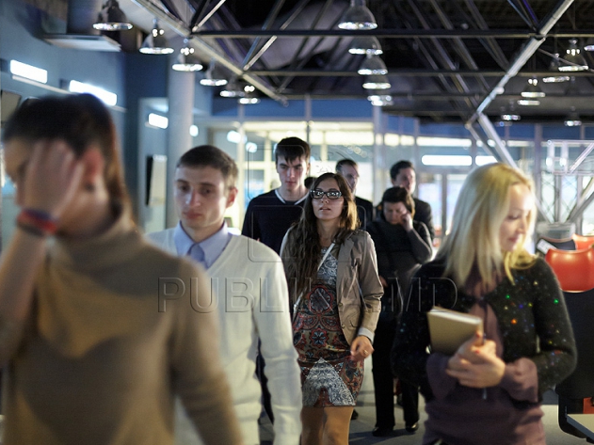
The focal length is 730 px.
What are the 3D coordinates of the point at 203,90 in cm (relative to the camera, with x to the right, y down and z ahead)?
(-205, -291, 1605)

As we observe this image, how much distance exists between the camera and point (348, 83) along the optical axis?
17195 mm

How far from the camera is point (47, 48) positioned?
8.76 meters

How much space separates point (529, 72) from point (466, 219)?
35.4 ft

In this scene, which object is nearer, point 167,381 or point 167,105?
point 167,381

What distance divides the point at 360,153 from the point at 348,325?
557 inches

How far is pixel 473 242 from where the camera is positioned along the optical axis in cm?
170

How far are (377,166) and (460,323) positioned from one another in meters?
15.6

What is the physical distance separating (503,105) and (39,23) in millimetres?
12435

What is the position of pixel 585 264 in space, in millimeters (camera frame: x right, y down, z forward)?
(2433, 358, 6123)

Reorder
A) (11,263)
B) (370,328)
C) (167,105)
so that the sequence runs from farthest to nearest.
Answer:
(167,105), (370,328), (11,263)

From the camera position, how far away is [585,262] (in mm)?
6127

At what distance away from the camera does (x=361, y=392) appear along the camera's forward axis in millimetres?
5805

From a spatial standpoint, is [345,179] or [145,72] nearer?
[345,179]

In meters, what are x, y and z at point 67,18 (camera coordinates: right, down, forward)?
(-2.71, -2.41, 8.61)

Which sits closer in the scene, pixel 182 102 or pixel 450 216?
pixel 450 216

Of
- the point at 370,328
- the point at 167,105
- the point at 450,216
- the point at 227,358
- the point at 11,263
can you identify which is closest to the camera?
the point at 11,263

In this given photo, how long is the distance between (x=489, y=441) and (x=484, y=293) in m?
0.36

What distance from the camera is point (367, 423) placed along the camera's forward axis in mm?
4969

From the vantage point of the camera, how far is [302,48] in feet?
37.7

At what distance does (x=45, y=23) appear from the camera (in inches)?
340

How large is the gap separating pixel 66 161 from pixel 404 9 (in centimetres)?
1424

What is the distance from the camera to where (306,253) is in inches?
117
